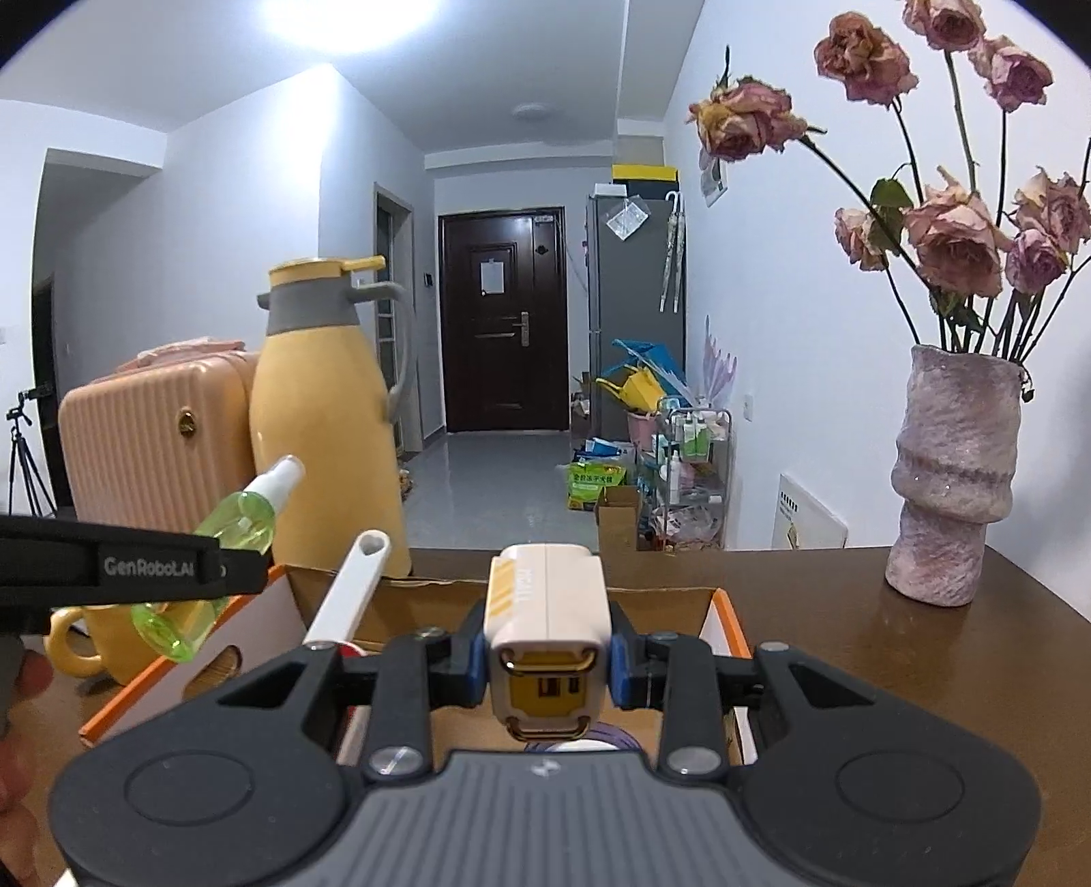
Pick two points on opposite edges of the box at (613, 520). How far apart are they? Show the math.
Actual size ≈ 17.6 cm
Edges: (596, 520), (638, 520)
Size in pixels = 638 − 596 = 42 px
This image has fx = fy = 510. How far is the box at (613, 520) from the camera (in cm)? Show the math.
Distance = focal length × actual size / size in pixels = 510 × 17.6 / 42 = 213.7 cm
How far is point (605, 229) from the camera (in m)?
2.647
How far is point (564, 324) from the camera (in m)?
4.431
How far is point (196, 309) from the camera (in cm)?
242.3
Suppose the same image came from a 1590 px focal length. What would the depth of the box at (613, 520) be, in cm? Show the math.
Distance = focal length × actual size / size in pixels = 1590 × 17.6 / 42 = 666.3 cm
